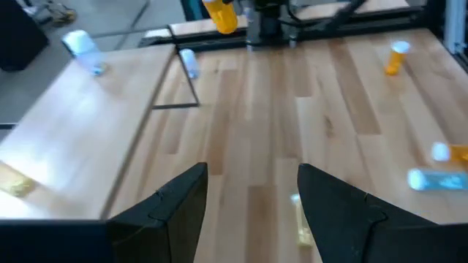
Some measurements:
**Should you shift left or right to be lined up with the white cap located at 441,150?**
Right.

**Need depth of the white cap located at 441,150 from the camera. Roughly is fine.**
330 millimeters.

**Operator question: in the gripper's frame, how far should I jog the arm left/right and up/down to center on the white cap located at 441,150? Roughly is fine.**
Right: 279 millimeters / down: 79 millimeters.

